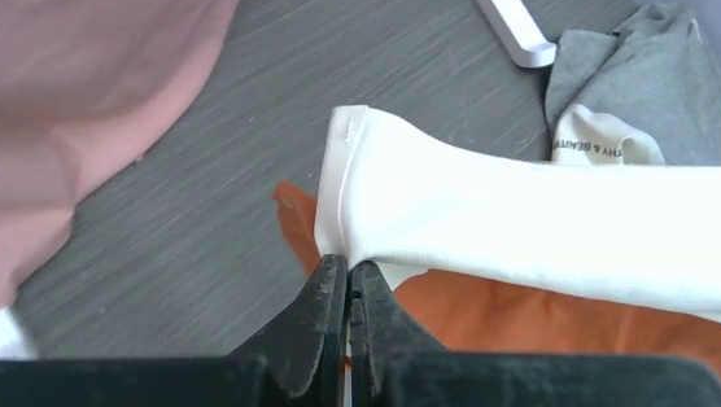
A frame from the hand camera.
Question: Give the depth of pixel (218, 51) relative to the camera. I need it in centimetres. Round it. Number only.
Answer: 42

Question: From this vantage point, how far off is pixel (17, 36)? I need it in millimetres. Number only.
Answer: 232

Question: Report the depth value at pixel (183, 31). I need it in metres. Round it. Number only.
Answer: 0.31

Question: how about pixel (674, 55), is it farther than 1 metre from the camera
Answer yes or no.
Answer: no

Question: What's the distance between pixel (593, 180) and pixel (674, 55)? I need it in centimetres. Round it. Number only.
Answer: 47

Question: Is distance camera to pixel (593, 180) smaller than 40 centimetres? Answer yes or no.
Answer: yes

